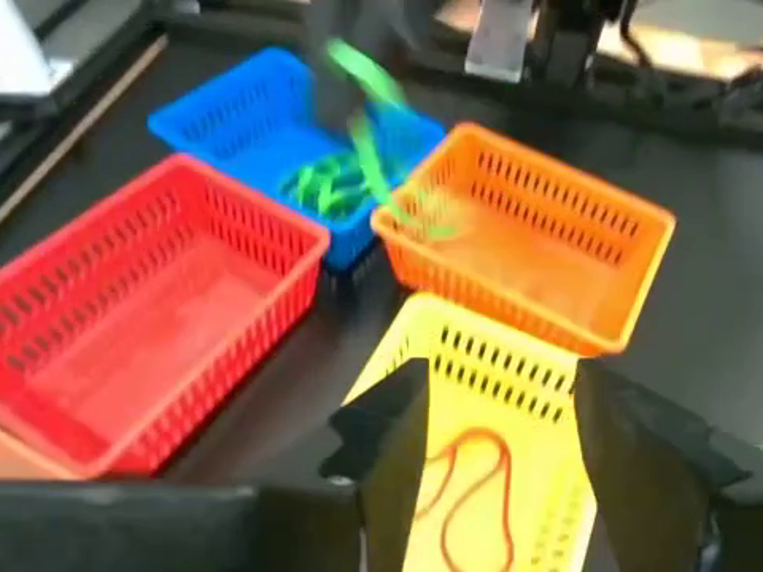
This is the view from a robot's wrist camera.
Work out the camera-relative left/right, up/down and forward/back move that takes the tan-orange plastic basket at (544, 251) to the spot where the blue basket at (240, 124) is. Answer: Left by 21.7 cm, up by 9.3 cm, forward by 1.2 cm.
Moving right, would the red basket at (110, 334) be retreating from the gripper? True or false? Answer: False.
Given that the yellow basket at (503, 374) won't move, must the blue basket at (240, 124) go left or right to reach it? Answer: Right.
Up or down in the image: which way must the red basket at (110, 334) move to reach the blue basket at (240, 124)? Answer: Up.
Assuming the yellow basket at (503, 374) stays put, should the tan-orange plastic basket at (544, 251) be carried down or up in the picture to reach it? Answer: Down.
